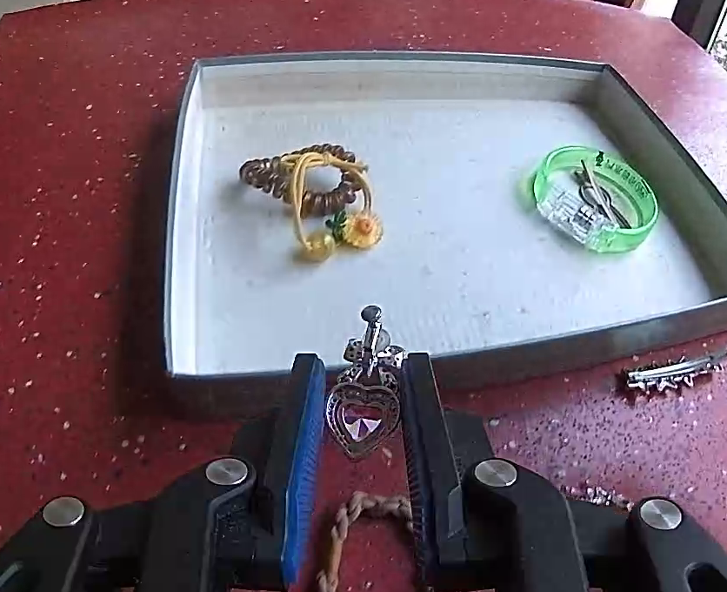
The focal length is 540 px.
Please tell me the depth of pixel (x=245, y=168) as seen from the camera. Give it in centimeters. 25.3
Less than 19 centimetres from the camera: is that where pixel (x=309, y=10) is? Write 1 for yes and 0 for no. 0
How far does the silver heart pendant at (x=360, y=416) lie from the point of view of this shot in centimeters? 13.3
From where this photo was taken, how far away is the silver barrette at (x=676, y=373) in centimeters? 21.9
Work out how far pixel (x=1, y=205) is from the camera's viewpoint. Give it in centimeters. 25.3
